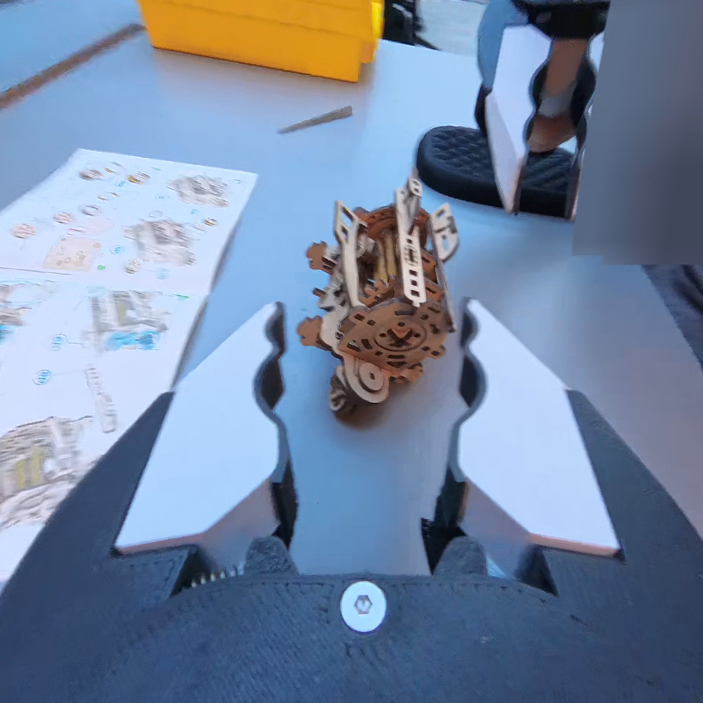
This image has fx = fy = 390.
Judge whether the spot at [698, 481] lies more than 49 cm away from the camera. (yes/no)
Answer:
no
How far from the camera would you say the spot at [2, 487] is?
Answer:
17.1 cm, roughly.
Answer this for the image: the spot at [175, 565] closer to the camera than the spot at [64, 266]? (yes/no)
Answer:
yes
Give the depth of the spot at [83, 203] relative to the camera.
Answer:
Roughly 28.8 cm.
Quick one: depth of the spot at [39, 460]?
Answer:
Roughly 17.9 cm from the viewpoint.
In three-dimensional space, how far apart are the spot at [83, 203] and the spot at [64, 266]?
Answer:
About 7.0 cm apart.
